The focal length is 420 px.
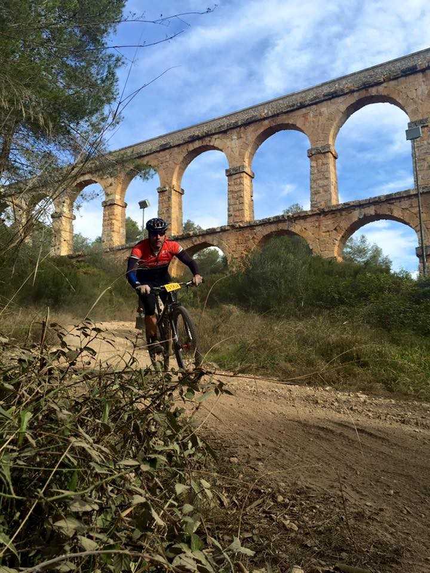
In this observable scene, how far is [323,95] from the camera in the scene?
1683 centimetres

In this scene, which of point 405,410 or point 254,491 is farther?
point 405,410

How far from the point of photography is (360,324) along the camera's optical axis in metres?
7.24

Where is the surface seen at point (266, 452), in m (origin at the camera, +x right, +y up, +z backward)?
(0.29, -0.94, -2.38)

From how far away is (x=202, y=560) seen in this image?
1018 mm

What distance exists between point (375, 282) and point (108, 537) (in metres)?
10.0

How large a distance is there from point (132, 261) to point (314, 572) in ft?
10.6

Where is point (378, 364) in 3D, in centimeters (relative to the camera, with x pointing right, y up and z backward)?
(189, -91, -488)

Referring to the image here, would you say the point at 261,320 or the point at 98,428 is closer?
the point at 98,428

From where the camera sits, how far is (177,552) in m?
1.09

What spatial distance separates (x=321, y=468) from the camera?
7.26 ft

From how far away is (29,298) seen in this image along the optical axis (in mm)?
10586

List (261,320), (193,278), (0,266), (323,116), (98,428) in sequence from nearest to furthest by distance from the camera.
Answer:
(98,428) < (0,266) < (193,278) < (261,320) < (323,116)

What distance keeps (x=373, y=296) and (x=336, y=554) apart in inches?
340

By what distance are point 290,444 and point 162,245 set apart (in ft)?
8.55

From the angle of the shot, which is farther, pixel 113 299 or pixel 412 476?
pixel 113 299

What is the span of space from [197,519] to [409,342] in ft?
19.1

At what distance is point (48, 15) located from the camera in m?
5.46

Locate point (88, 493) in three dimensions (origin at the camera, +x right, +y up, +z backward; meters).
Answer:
(-0.32, -0.52, -1.05)

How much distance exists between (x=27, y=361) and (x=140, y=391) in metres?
0.36

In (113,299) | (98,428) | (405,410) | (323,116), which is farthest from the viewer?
(323,116)

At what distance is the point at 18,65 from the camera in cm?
570

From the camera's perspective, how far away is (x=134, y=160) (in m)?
14.5
